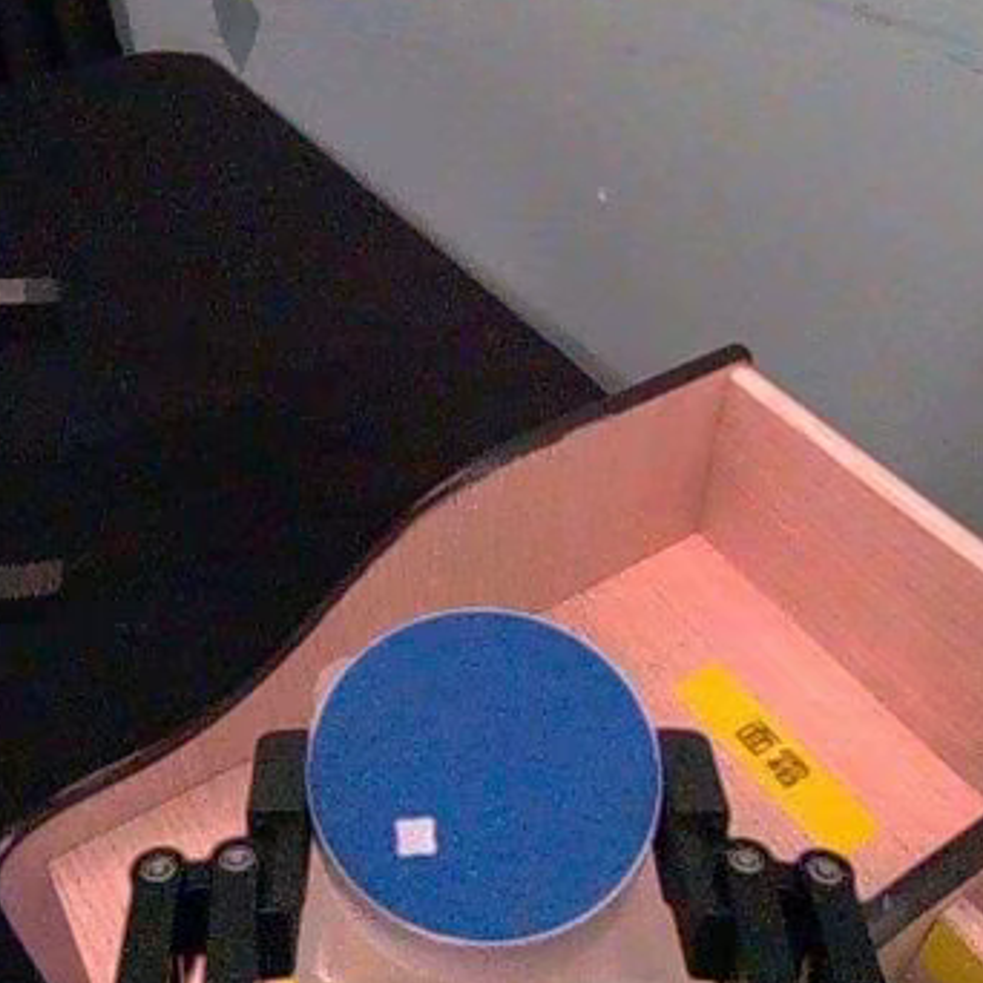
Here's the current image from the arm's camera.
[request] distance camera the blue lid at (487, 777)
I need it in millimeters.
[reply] about 145 millimeters
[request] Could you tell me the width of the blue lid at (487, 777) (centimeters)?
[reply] about 4.6 centimeters
